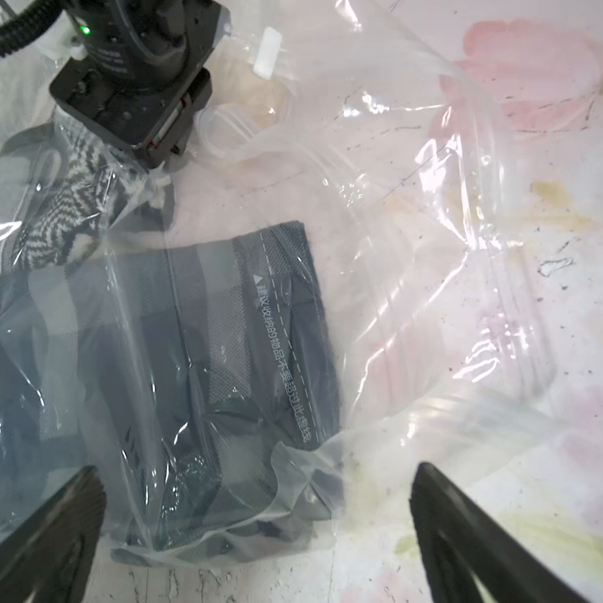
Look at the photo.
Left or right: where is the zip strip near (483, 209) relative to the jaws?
I'd say right.
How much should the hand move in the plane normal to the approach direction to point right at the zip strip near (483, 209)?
Go 15.2 centimeters right and 3.3 centimeters up.
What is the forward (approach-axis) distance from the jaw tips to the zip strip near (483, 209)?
I'd say 16.5 centimeters.
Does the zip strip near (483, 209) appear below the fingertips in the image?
No.
